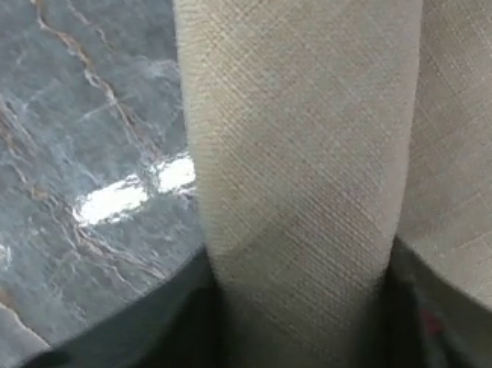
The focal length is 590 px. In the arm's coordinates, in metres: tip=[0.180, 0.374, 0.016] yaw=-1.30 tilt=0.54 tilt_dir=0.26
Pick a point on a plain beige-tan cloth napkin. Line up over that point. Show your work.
Plain beige-tan cloth napkin: at (476, 49)
Going straight down, the gripper lands at: (306, 247)
Offset right in the picture ≈ 0.040 m
Offset up in the picture ≈ 0.049 m
Picture right, in the arm's axes = (cos(yaw), sin(yaw)) = (cos(-1.30), sin(-1.30)) = (0.267, -0.964)
Picture up, in the arm's axes = (-sin(yaw), cos(yaw)) = (0.964, 0.267)
Move = offset right * picture right + offset up * picture up = 0.040 * (0.267, -0.964) + 0.049 * (0.964, 0.267) = (0.058, -0.025) m
Goal = tip + move = (0.180, 0.374) + (0.058, -0.025) = (0.238, 0.349) m
Distance to move = sqrt(0.058^2 + (-0.025)^2) = 0.063 m
Lined up to begin with (within 0.02 m)? 0.063 >= 0.02, so no
